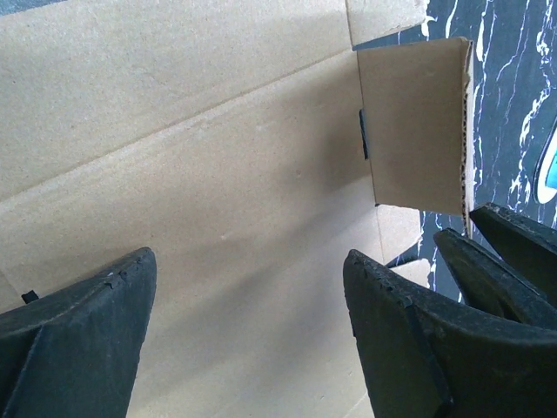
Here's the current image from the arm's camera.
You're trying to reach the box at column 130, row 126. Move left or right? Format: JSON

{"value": "left"}

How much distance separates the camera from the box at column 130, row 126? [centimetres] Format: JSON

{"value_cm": 13.6}

